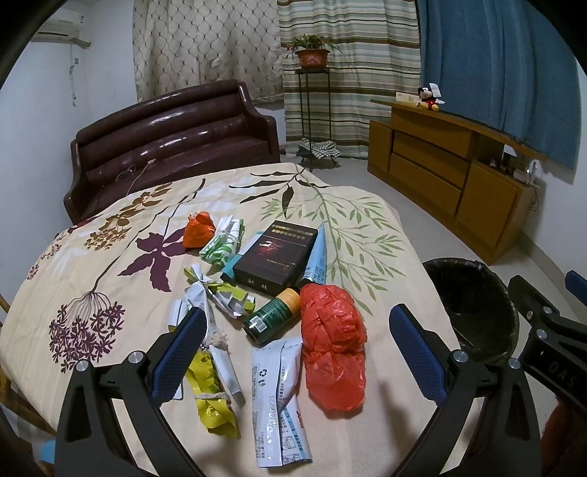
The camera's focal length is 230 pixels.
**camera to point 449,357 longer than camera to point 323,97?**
no

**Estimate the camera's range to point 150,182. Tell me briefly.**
The range from the camera to point 150,182 is 1.32 m.

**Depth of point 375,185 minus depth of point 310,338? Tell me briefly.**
Along the optical axis, point 375,185 is offset behind point 310,338 by 1.55 m.

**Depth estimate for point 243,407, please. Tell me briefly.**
Measured from the camera, point 243,407 is 0.13 m away.

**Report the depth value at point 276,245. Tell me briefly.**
In camera coordinates, point 276,245 has a depth of 0.23 m.

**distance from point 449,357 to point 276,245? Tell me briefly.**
Point 276,245 lies at a distance from point 449,357 of about 0.19 m.

